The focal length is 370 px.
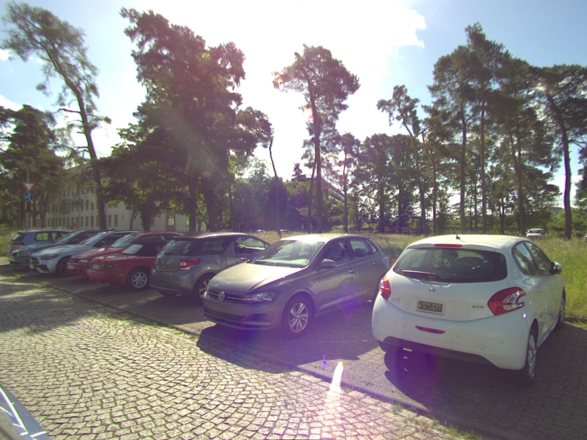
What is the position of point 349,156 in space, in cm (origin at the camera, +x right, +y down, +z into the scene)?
(907, -996, 5866)

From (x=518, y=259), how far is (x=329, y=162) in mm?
61994

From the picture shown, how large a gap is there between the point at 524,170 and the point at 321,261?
164 feet

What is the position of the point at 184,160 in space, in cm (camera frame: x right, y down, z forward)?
(-600, -320, 2030)

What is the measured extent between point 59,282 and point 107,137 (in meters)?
27.6

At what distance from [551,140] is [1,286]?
1794 inches

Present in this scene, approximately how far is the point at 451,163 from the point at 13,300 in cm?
5726

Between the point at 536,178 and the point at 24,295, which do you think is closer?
the point at 24,295

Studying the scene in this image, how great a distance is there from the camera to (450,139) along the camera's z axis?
1620 inches

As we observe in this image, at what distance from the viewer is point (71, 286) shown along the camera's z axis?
10.00m

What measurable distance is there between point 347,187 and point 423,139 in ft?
42.2

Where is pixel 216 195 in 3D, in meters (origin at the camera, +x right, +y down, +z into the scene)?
(-4.59, -1.43, 21.81)

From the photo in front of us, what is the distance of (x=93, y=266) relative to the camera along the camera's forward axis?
924cm

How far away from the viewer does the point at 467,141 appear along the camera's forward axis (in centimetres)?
4157

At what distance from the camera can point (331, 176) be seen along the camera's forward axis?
64.6 m

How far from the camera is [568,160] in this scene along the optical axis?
38.1 m

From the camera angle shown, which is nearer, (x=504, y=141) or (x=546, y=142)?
(x=504, y=141)

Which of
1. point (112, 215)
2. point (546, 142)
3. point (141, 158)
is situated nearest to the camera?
point (141, 158)

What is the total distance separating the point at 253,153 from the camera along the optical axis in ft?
72.8

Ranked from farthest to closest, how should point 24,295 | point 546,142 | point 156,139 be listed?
point 546,142
point 156,139
point 24,295

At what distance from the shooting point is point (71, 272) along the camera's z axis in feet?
36.1

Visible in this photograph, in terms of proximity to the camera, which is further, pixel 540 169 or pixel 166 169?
pixel 540 169

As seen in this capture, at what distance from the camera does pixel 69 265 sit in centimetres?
1082
